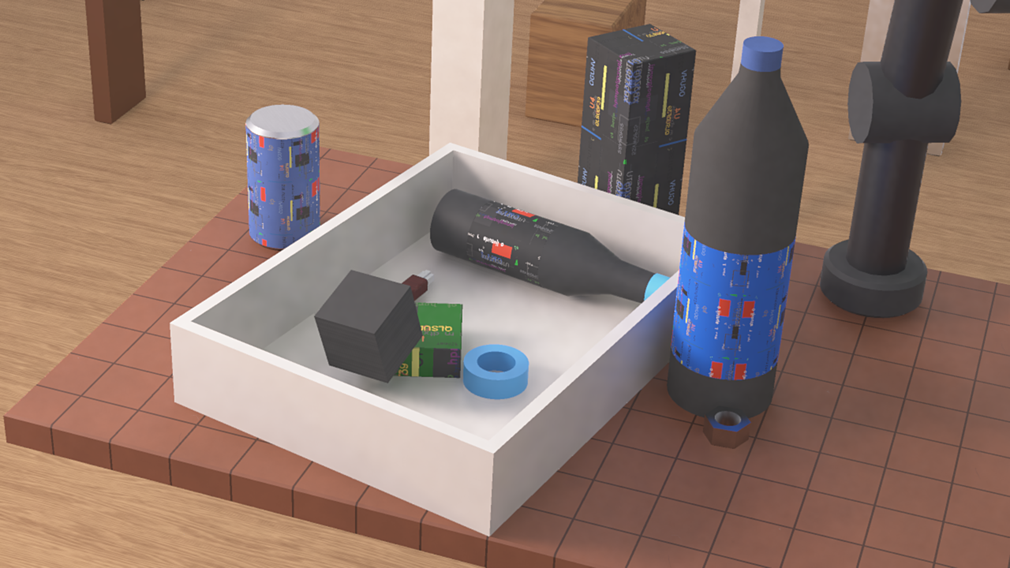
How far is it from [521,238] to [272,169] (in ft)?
0.77

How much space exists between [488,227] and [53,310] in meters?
1.58

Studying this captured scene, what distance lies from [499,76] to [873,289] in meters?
1.66

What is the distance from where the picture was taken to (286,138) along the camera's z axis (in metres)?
1.60

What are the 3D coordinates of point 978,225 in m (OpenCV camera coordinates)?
(0.901, -0.112, 3.405)

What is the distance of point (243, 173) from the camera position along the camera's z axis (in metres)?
3.45

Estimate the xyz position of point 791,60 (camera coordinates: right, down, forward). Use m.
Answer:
(0.649, -0.506, 4.051)

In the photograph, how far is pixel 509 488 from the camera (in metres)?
1.32

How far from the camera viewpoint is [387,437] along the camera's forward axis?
4.349 feet

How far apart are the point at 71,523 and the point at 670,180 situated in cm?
123.0

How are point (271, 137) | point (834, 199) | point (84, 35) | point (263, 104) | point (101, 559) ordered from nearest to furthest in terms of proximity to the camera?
point (271, 137) < point (101, 559) < point (834, 199) < point (263, 104) < point (84, 35)

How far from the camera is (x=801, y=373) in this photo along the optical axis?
4.983ft

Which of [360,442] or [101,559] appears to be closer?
[360,442]

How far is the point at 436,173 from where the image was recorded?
65.91 inches

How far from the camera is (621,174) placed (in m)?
1.62

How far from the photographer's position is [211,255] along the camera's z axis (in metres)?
1.65

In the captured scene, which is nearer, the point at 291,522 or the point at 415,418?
the point at 415,418
